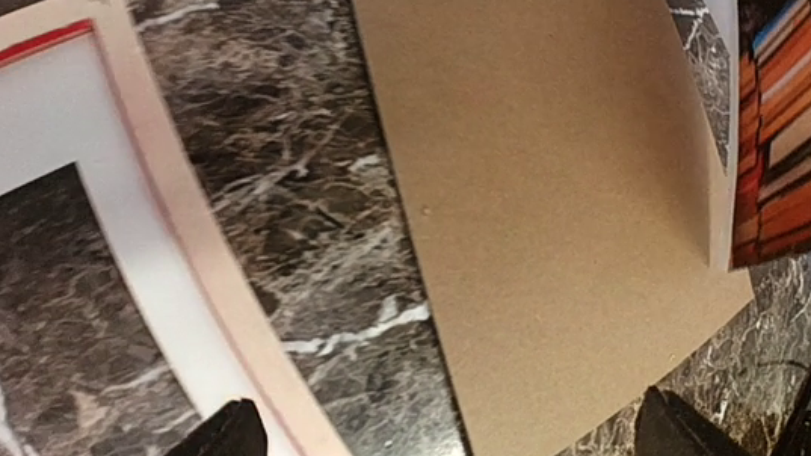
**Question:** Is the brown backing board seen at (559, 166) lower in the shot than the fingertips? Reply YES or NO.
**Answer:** NO

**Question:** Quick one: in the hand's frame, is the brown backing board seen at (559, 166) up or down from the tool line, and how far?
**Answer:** down 41 millimetres

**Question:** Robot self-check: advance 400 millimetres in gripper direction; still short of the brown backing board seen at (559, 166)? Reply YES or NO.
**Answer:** NO

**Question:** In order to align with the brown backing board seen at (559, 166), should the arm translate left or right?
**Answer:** right

